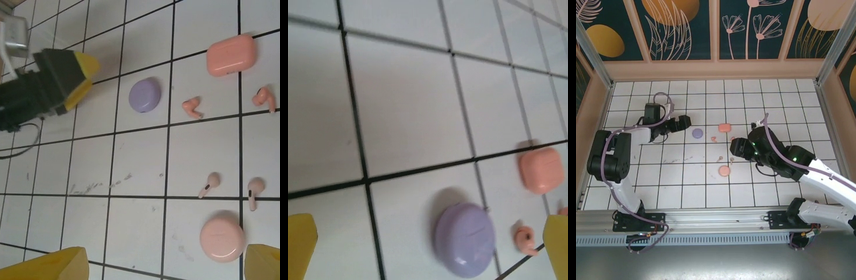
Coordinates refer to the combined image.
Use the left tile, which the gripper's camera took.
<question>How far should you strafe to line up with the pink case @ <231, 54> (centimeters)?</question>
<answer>Right: 8.3 cm.</answer>
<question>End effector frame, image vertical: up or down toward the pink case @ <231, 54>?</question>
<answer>Up.</answer>
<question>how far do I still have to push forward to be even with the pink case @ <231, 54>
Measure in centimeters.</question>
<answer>27.3 cm.</answer>
